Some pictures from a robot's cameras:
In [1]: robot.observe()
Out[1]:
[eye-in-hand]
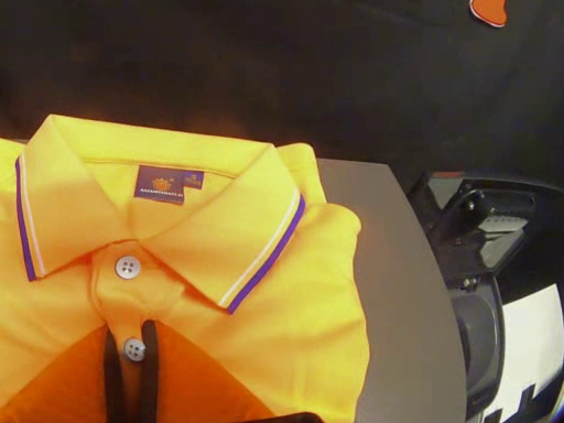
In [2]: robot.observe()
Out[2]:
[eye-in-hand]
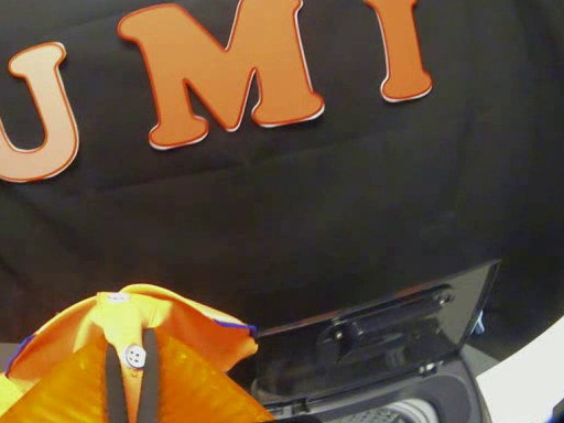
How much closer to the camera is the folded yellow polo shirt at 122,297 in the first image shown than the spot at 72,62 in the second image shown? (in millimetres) 389 millimeters.
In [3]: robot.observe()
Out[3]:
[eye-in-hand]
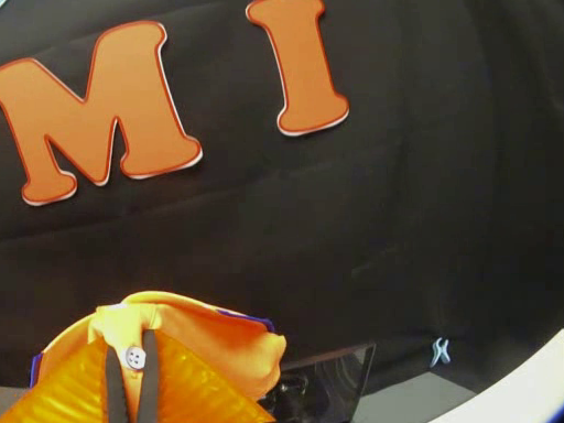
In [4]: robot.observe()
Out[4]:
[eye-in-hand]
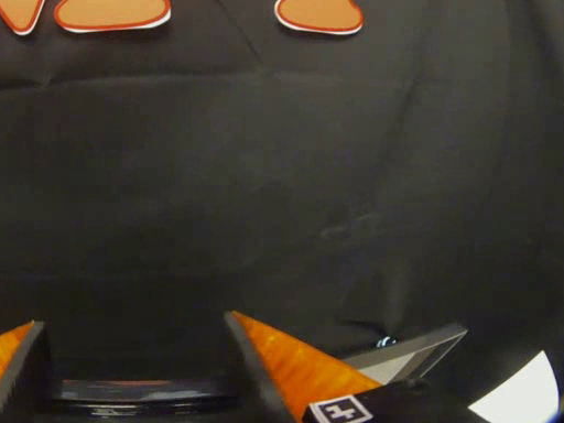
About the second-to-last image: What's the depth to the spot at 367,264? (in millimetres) 921 millimeters.
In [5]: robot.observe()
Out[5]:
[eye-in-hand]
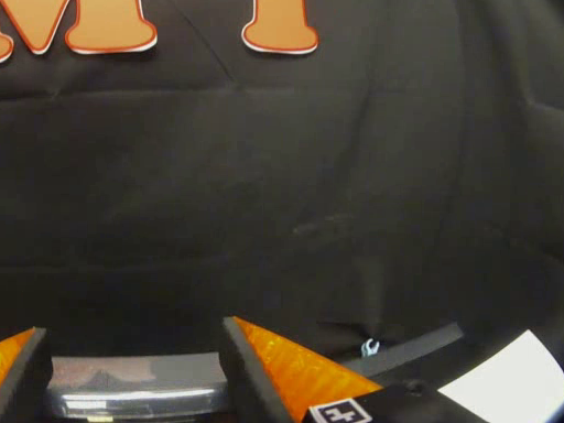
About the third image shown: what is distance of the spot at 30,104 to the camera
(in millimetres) 518 millimeters.
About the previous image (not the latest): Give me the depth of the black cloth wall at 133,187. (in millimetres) 529 millimeters.
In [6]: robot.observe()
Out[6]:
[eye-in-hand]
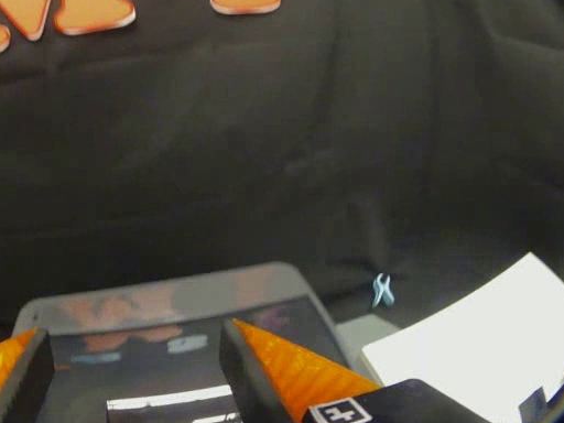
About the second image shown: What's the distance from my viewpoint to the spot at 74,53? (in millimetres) 539 millimeters.
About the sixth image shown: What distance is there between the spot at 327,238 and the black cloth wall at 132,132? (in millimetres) 680 millimeters.
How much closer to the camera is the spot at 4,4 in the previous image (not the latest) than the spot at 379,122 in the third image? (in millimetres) 411 millimeters.
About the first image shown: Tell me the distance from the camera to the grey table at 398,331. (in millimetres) 218 millimeters.
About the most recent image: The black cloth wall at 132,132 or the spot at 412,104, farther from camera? The spot at 412,104.
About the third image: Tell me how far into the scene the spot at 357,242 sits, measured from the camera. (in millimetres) 880 millimeters.
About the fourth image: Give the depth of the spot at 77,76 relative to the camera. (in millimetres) 404 millimeters.
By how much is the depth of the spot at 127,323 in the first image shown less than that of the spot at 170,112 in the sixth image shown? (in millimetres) 541 millimeters.
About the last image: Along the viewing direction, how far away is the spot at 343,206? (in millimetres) 1056 millimeters.
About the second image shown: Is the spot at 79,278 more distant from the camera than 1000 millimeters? No.
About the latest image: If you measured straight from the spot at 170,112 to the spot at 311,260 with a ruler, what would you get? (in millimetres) 675 millimeters.
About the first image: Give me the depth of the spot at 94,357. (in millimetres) 115 millimeters.
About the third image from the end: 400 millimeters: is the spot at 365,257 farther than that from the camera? Yes.
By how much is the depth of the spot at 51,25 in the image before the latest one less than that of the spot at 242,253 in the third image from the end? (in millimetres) 255 millimeters.
